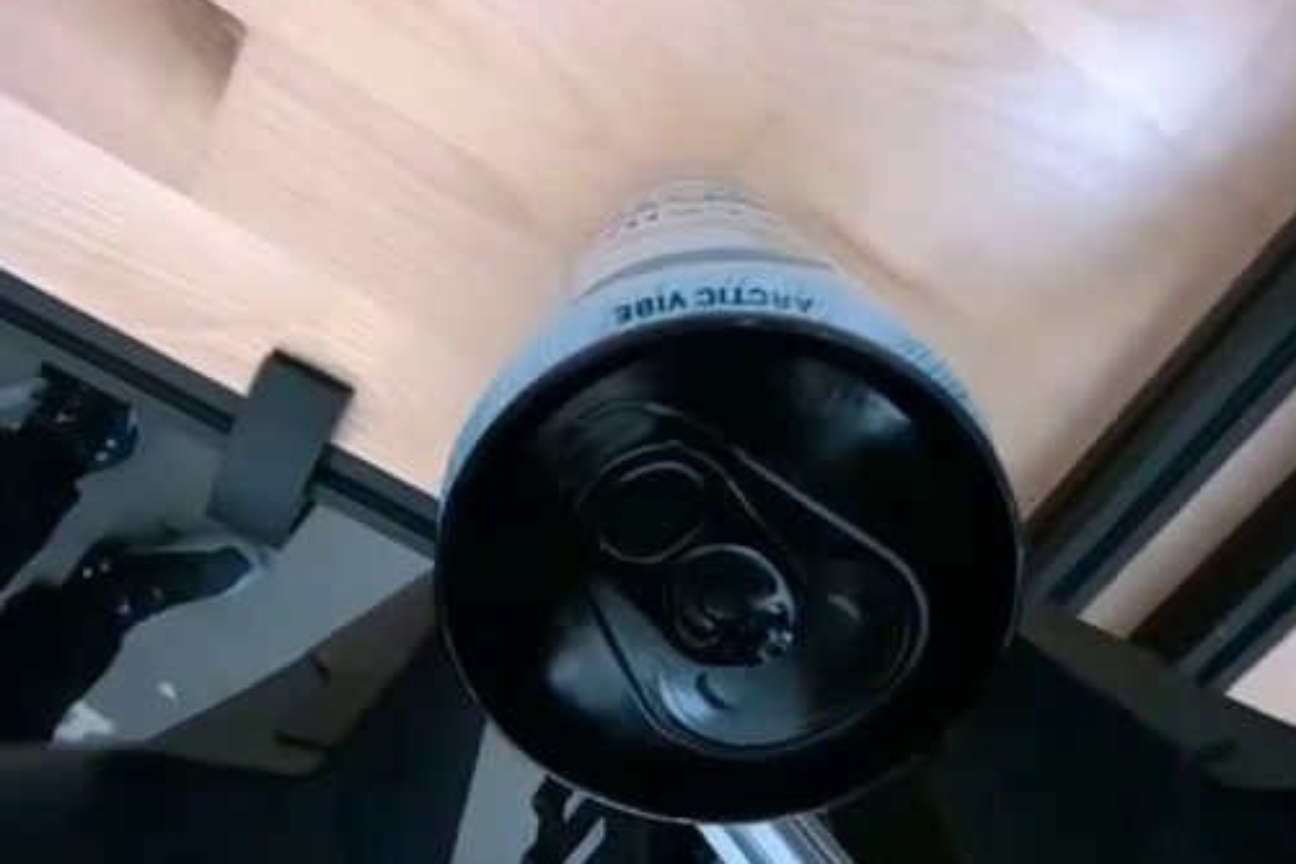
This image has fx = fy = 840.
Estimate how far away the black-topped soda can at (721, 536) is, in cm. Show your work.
Real span: about 5.4 cm
Edge pixels: (500, 378), (963, 708)
Span in the image = sqrt((963 - 500)^2 + (708 - 378)^2) = 569 px
Distance = focal length * real span / span in the image = 840 * 5.4 / 569 = 8.0 cm
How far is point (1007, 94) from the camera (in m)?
0.202
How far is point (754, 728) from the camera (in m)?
0.083
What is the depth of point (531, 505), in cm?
8.0
